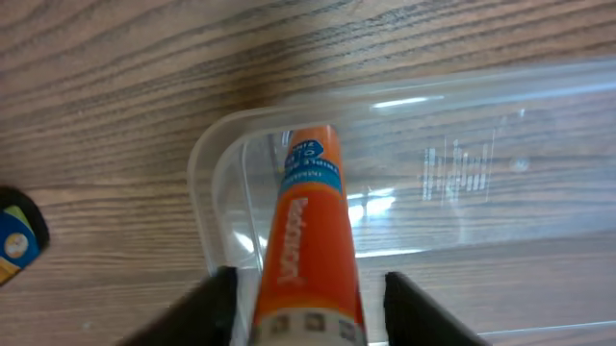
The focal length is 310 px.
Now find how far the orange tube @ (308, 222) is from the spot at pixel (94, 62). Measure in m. 0.156m
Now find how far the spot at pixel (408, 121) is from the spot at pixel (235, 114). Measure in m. 0.099m
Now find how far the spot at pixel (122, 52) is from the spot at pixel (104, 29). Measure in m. 0.013m
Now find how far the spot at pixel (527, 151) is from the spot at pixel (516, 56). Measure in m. 0.058m
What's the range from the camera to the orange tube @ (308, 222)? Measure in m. 0.090m
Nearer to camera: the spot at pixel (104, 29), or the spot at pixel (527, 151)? the spot at pixel (104, 29)
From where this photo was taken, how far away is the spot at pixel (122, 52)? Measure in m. 0.164m
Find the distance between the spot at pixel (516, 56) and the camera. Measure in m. 0.168m
